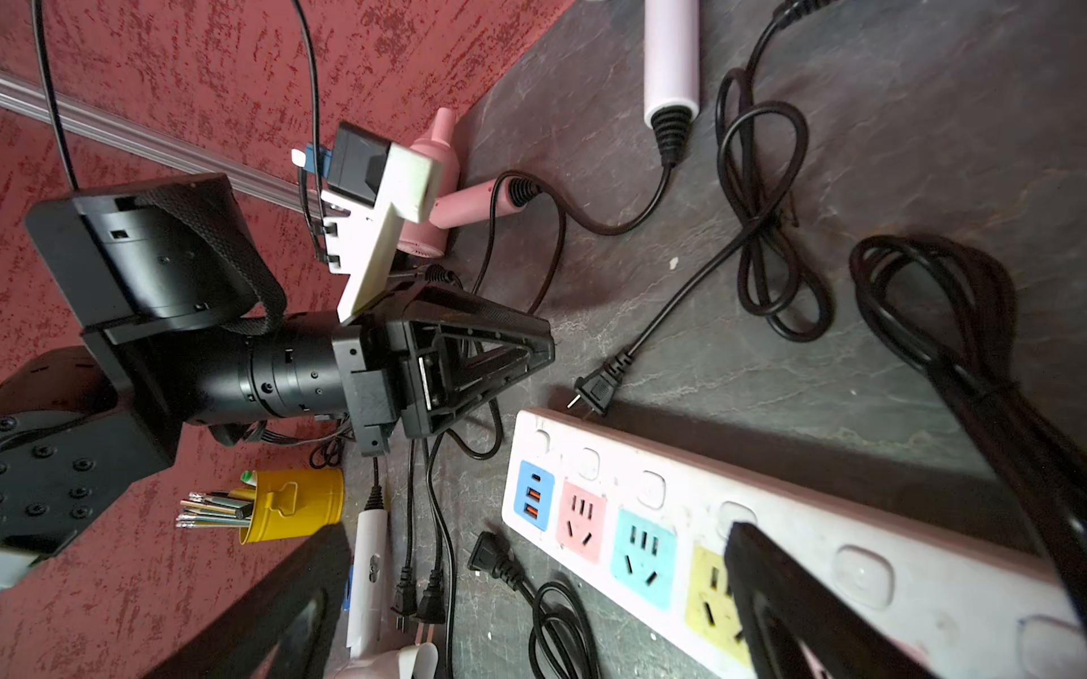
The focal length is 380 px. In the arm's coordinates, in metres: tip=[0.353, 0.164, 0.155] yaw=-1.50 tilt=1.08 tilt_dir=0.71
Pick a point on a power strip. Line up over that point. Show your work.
Power strip: pixel (632, 507)
Where the gripper would land: (757, 512)
Error right in the image ≈ -0.050 m
Error up in the image ≈ 0.001 m
Image right, in the arm's axes = (cos(yaw), sin(yaw)) = (cos(-1.50), sin(-1.50)) = (0.071, -0.997)
Image up, in the arm's axes = (-sin(yaw), cos(yaw)) = (0.997, 0.071)
Move = error right × image right + error up × image up = -0.050 × (0.071, -0.997) + 0.001 × (0.997, 0.071) = (-0.003, 0.050) m
New position = tip + move = (0.353, 0.164) + (-0.003, 0.050) = (0.350, 0.214) m
Length of the move = √((-0.003)² + 0.050²) = 0.050 m
Lined up to begin with (within 0.02 m)? 0.050 ≥ 0.02, so no
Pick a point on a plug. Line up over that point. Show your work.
Plug: pixel (405, 606)
Where the gripper would land: (757, 512)
Error right in the image ≈ -0.337 m
Error up in the image ≈ -0.104 m
Image right, in the arm's axes = (cos(yaw), sin(yaw)) = (cos(-1.50), sin(-1.50)) = (0.071, -0.997)
Image up, in the arm's axes = (-sin(yaw), cos(yaw)) = (0.997, 0.071)
Move = error right × image right + error up × image up = -0.337 × (0.071, -0.997) + (-0.104) × (0.997, 0.071) = (-0.128, 0.329) m
New position = tip + move = (0.353, 0.164) + (-0.128, 0.329) = (0.225, 0.493) m
Length of the move = √((-0.128)² + 0.329²) = 0.353 m
Lined up to begin with (within 0.02 m)? 0.353 ≥ 0.02, so no
